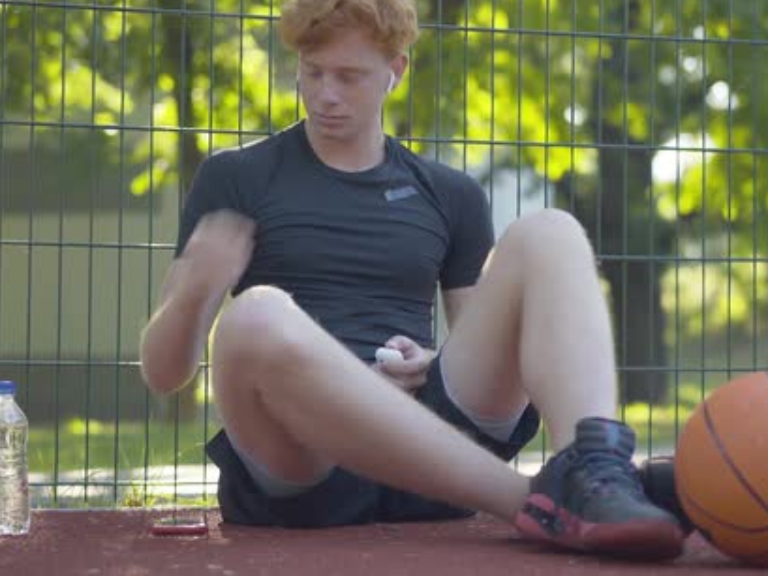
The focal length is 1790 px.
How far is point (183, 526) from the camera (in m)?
3.632
